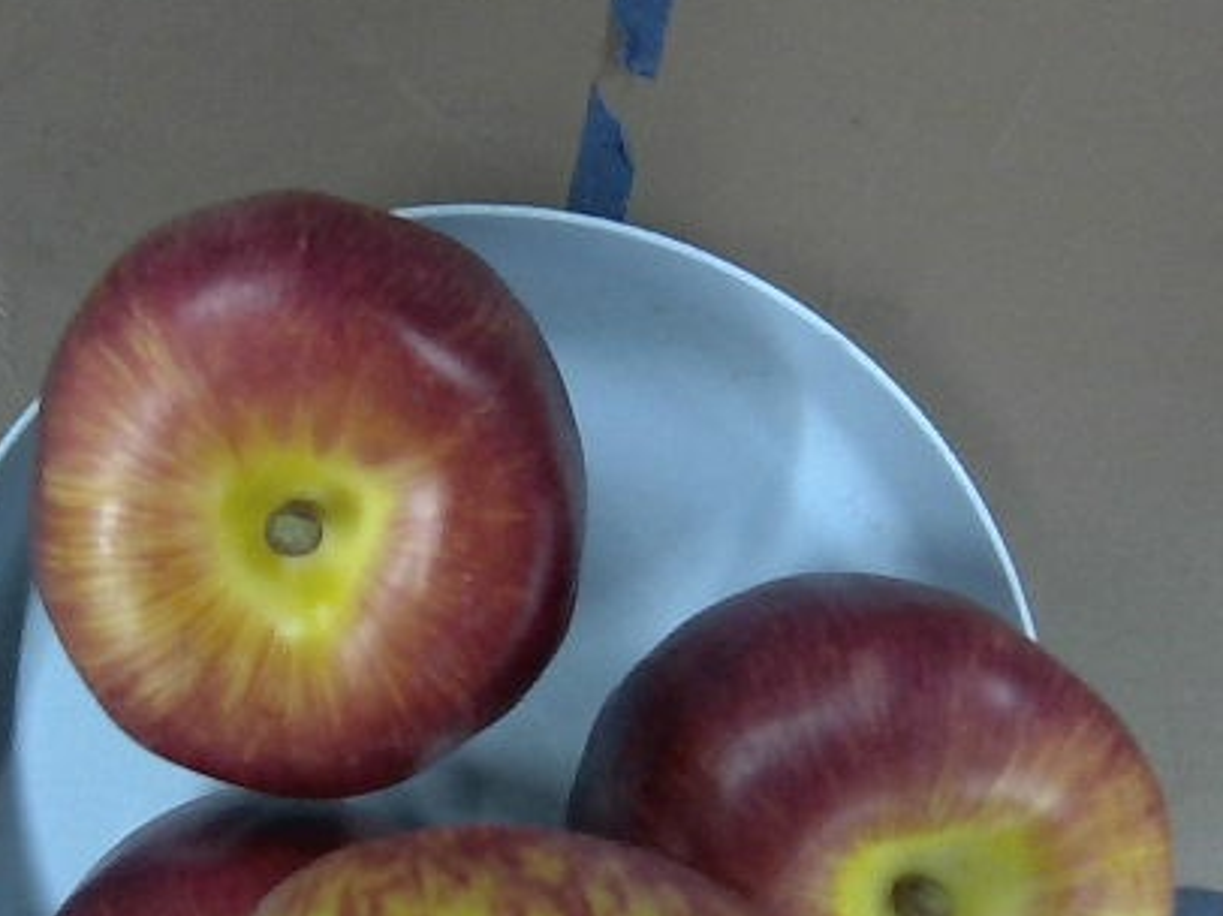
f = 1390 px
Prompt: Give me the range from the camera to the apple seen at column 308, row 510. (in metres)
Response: 0.161 metres

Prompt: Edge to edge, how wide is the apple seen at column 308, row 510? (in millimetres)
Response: 65 millimetres

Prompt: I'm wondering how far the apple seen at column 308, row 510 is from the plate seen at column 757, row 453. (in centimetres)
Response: 9.2 centimetres

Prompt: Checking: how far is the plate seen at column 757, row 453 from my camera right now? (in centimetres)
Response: 22.4 centimetres

